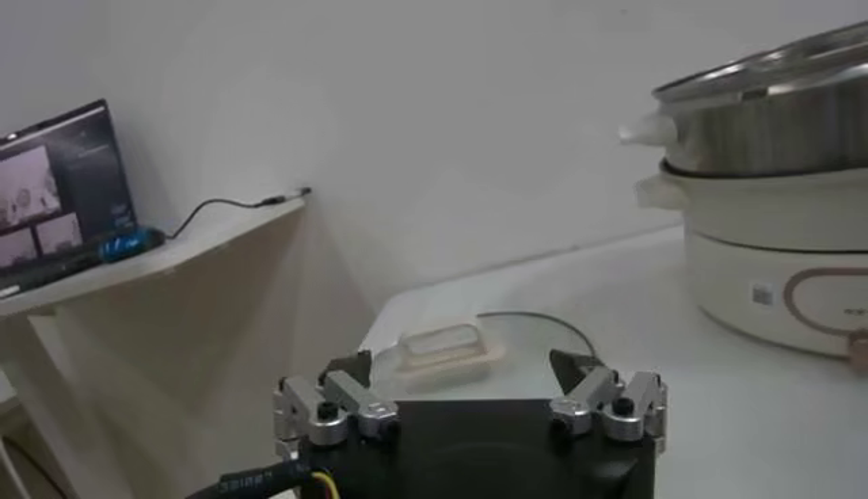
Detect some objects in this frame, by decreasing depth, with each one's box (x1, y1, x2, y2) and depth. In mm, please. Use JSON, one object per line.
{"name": "black laptop", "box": [0, 100, 136, 298], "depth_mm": 794}
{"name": "blue object", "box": [98, 226, 165, 263], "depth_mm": 560}
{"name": "white electric steamer pot", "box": [621, 23, 868, 369], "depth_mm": 303}

